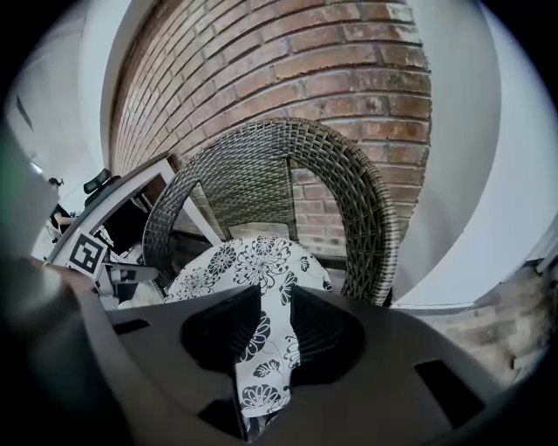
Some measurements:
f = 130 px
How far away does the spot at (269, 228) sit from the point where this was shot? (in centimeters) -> Looks like 61.8 cm.
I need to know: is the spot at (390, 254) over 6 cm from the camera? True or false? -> True.
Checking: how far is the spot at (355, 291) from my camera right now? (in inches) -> Roughly 5.3 in from the viewpoint.
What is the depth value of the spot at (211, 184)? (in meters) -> Around 0.359 m.
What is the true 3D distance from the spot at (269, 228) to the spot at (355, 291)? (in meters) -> Best guess: 0.505 m.
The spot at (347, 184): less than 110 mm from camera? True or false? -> False.
